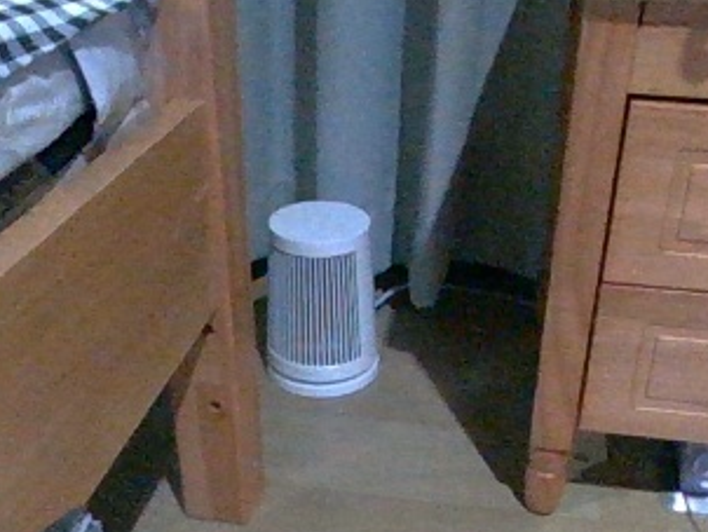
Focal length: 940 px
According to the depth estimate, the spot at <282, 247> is 38.4 in from the camera.
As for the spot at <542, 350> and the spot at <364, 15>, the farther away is the spot at <364, 15>.
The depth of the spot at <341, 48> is 36.9 in.
